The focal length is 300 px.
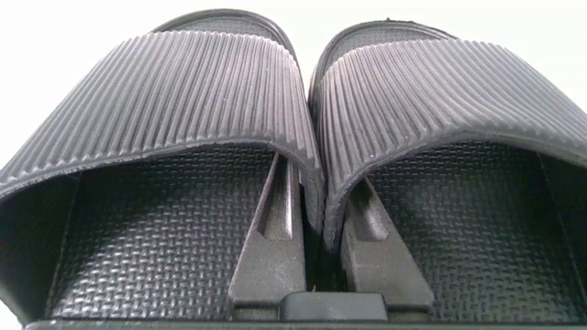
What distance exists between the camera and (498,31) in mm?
266

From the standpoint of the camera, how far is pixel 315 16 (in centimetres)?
32.8

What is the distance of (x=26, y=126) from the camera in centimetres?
27.3

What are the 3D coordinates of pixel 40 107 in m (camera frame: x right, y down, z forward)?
(-0.245, -0.056, 0.288)

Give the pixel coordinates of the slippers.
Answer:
(183, 101)

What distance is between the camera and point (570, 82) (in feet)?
0.89

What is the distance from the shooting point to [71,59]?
1.077 ft

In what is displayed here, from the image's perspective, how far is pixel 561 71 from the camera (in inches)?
10.48

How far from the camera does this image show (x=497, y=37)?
0.27 m

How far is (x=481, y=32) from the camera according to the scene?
0.892 ft
